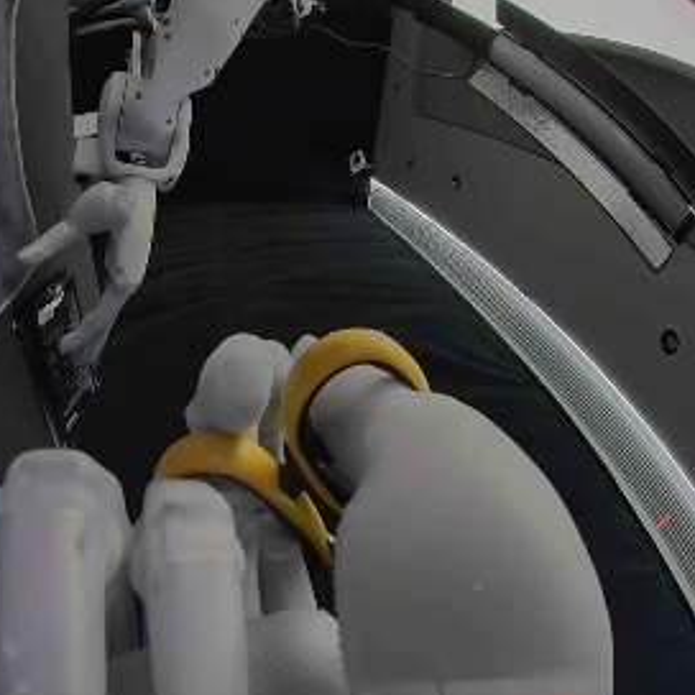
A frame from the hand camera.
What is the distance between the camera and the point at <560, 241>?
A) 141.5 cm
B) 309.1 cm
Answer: A
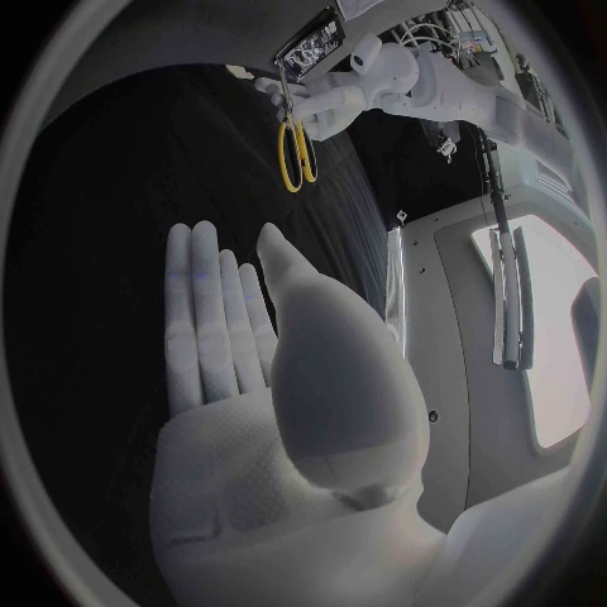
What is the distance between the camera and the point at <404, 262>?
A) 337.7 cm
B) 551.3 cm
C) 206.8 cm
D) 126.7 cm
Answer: C
